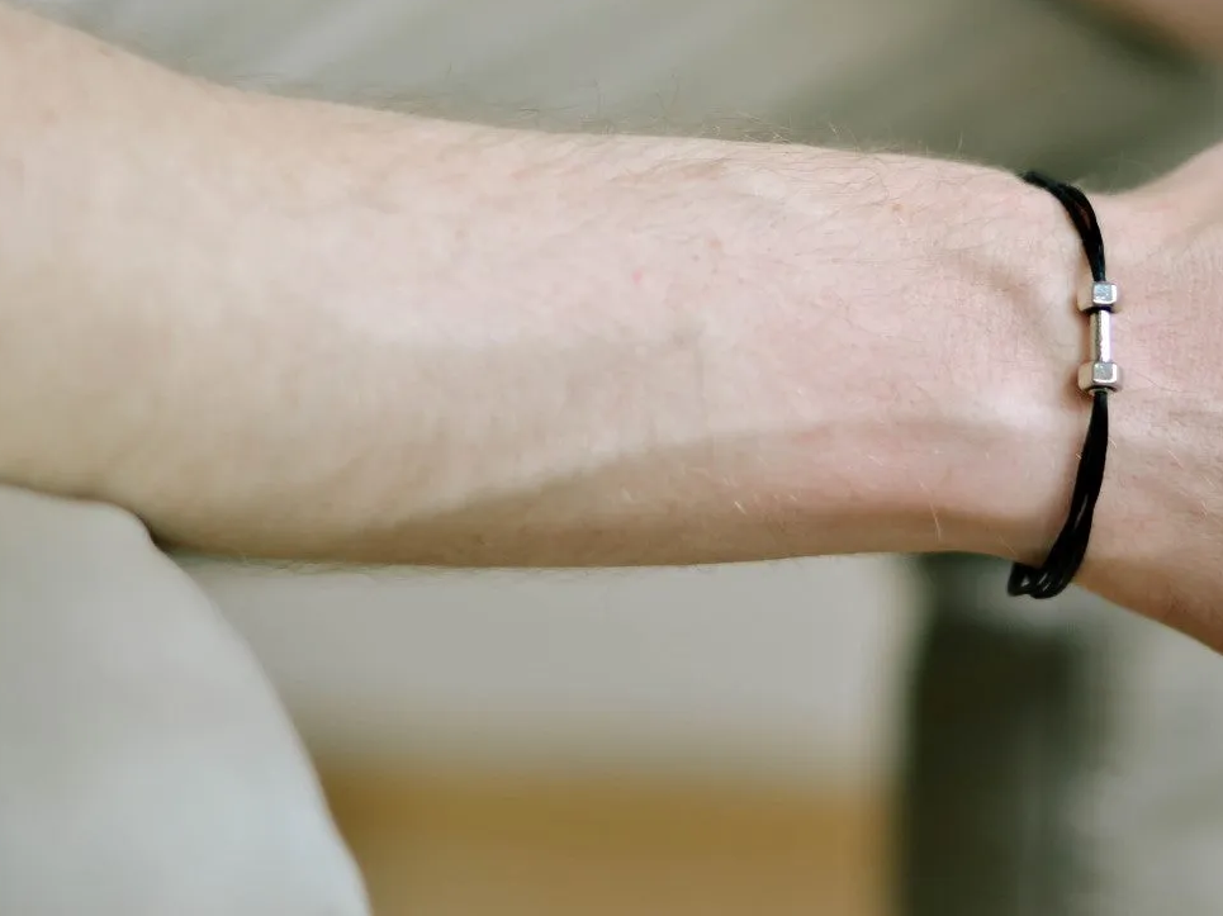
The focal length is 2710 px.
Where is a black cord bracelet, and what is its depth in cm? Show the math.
Position in the image: (1096, 388)
Edges: (1055, 597), (1084, 194)
Size in the image = sqrt((1084 - 1055)^2 + (597 - 194)^2) = 404 px
Actual size ≈ 6.5 cm
Distance = focal length * actual size / size in the image = 2710 * 6.5 / 404 = 43.6 cm
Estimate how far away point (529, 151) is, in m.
0.434
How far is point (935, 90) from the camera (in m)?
0.598
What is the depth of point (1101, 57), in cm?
60.7
